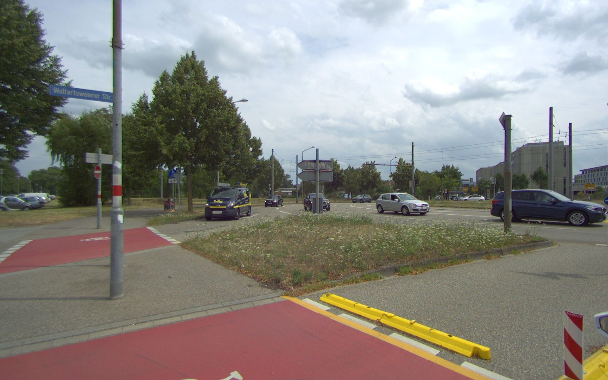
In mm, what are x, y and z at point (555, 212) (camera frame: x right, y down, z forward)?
(11330, 857, 14182)

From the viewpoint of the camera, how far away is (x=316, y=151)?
15036 millimetres

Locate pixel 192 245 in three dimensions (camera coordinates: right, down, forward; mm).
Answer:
(-3037, 1367, 8341)

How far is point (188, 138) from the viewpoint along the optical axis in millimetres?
20887

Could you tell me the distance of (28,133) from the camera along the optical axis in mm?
16189

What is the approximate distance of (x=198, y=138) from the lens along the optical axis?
22.8m

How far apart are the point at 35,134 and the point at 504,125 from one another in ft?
71.1

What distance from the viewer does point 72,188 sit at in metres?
37.3

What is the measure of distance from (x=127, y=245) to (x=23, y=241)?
395 centimetres

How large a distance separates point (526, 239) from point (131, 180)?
34.4m

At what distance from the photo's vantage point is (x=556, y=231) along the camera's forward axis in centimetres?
1118

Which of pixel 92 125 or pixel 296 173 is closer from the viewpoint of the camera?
pixel 296 173

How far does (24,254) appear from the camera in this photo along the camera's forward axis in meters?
7.57

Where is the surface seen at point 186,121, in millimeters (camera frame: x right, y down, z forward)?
(-8352, -4754, 21719)

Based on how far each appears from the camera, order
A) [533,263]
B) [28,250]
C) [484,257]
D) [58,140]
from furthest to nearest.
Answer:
[58,140] → [28,250] → [484,257] → [533,263]

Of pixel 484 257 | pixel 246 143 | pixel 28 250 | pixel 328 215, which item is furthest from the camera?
pixel 246 143

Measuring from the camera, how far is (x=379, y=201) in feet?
74.5

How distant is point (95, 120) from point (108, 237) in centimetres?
3767

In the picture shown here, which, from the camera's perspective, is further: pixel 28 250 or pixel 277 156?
pixel 277 156

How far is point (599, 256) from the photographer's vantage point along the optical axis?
23.7ft

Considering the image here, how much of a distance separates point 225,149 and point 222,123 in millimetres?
3047

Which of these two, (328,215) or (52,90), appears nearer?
(52,90)

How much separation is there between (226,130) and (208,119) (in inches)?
103
